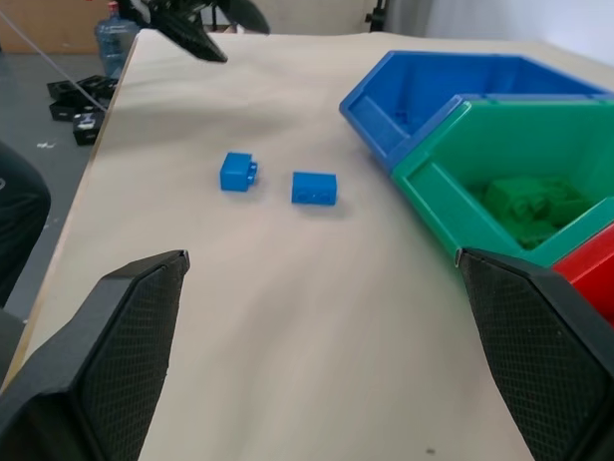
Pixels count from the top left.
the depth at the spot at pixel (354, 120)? 0.323 meters
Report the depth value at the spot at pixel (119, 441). 0.063 meters
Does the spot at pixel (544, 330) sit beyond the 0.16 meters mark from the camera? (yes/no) no
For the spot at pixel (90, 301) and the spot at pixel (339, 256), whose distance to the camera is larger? the spot at pixel (339, 256)
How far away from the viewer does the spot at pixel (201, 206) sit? 0.265 meters
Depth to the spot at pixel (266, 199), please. 0.278 meters
